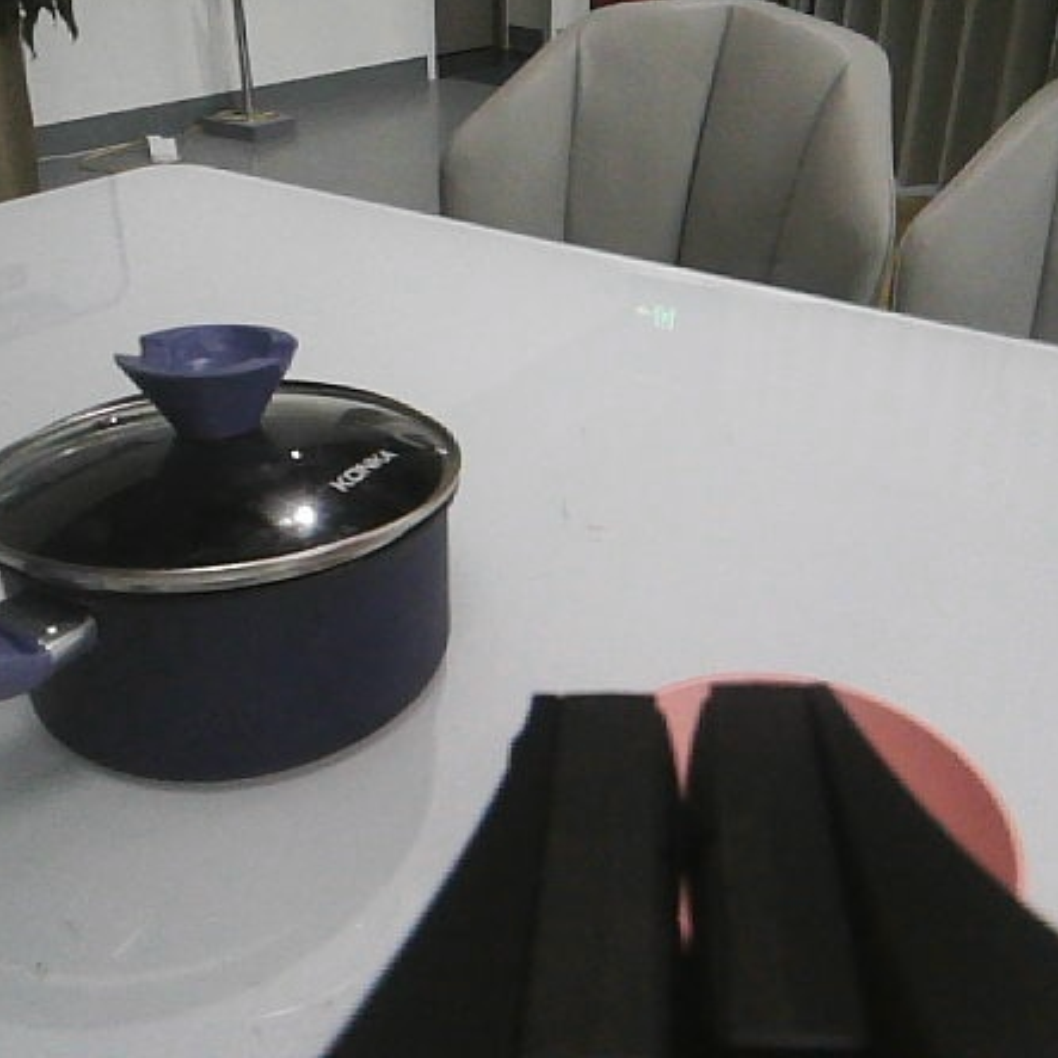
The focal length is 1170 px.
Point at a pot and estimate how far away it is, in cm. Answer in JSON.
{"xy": [218, 545], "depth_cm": 38.2}
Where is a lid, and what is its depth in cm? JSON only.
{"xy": [218, 495], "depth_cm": 40.1}
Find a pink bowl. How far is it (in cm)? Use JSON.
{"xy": [925, 760], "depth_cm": 38.7}
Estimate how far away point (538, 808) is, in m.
0.09
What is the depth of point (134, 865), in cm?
39.1
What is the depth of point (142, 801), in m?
0.42
